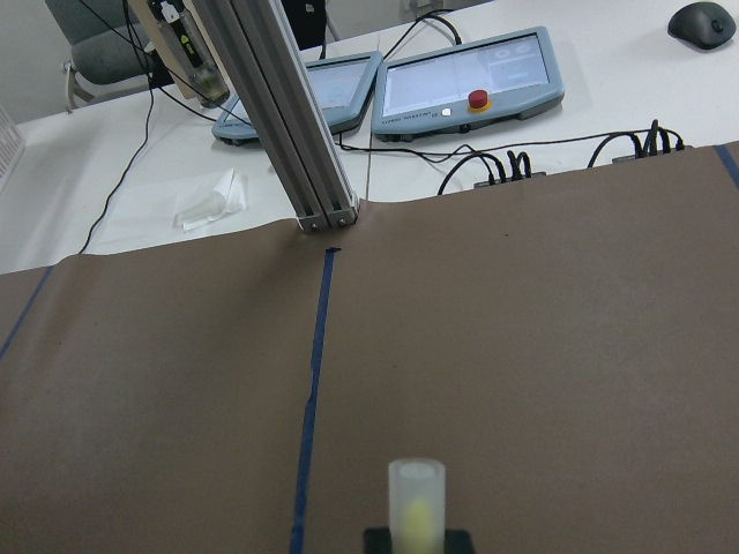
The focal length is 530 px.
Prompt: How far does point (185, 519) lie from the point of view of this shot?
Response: It's about 16.5 in away.

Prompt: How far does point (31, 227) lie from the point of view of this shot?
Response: It's about 39.2 in away.

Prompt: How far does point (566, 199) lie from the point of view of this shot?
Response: It's about 21.2 in away.

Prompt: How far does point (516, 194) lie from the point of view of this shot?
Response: It's about 22.1 in away.

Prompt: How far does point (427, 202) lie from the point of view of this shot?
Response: It's about 23.2 in away.

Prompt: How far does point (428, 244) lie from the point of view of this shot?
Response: It's about 21.6 in away.

